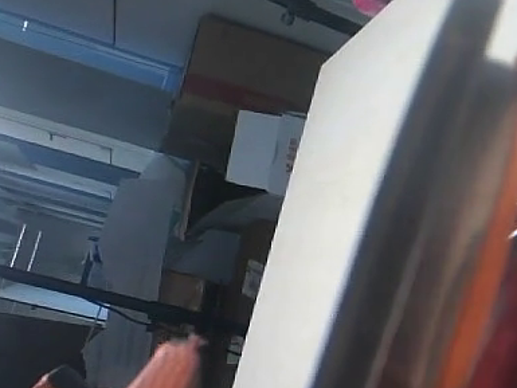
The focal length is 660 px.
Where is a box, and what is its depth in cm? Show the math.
Pixel: (265, 148)
Opposite edges: (257, 187), (272, 115)
Size in pixels = sqrt((272 - 257)^2 + (187 - 115)^2) = 74 px
Real size ≈ 19.5 cm
Depth = focal length * real size / size in pixels = 660 * 19.5 / 74 = 173.9 cm
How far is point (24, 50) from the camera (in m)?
2.446
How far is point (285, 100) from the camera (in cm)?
187.2
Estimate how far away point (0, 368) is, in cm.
248.3
